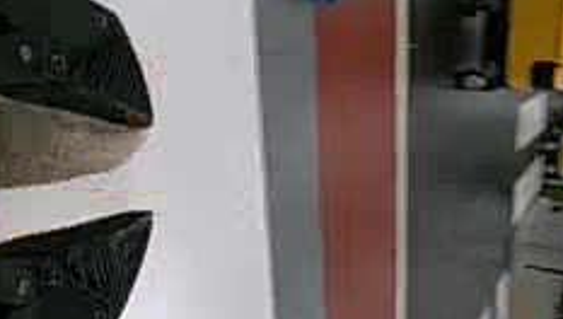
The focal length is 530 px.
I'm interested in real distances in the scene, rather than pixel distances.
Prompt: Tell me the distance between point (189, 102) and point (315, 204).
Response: 1.79 meters.

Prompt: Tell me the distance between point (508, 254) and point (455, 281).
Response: 2.32 meters.

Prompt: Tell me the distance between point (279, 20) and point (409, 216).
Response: 1.73 meters.

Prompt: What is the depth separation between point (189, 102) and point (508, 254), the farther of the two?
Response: 5.67 meters.

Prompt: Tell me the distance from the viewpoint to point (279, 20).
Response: 1.84 meters.

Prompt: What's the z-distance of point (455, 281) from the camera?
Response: 4.16 meters.

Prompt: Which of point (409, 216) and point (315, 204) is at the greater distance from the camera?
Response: Point (409, 216).

